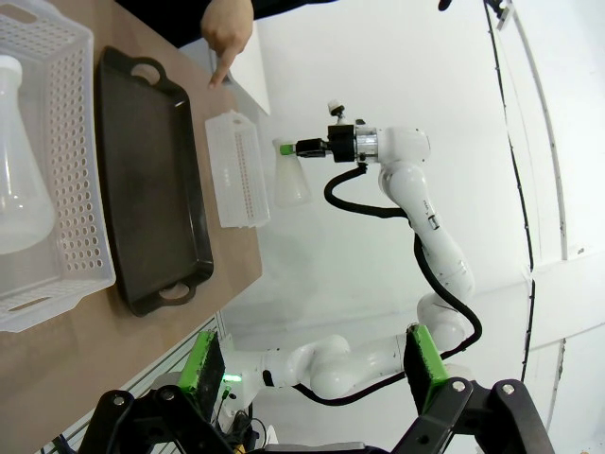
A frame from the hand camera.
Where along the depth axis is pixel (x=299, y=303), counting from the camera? Its depth is about 1.915 metres.
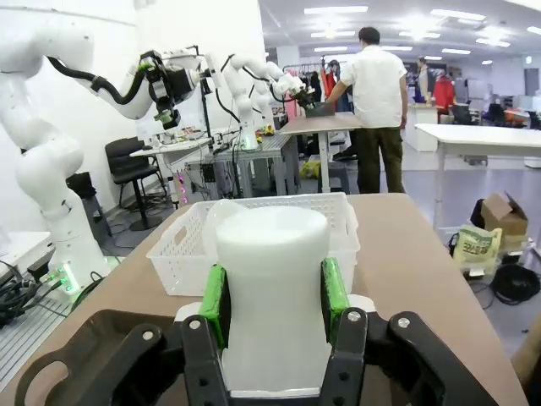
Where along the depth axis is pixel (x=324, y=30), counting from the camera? Its depth is about 5.349 metres.
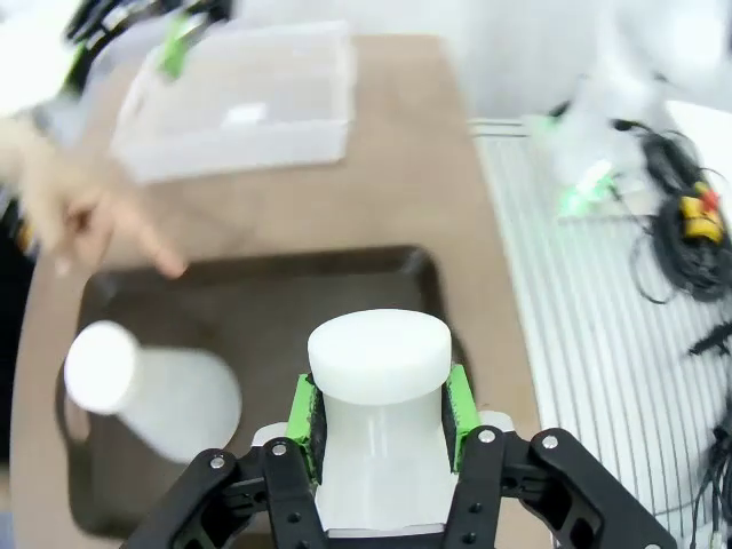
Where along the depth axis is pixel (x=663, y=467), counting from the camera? Its depth is about 0.470 metres.
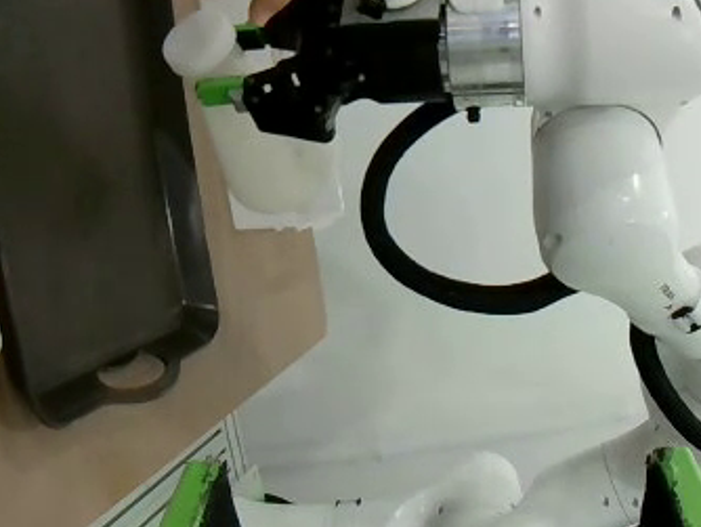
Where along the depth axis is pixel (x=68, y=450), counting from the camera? Its depth is about 0.478 metres.
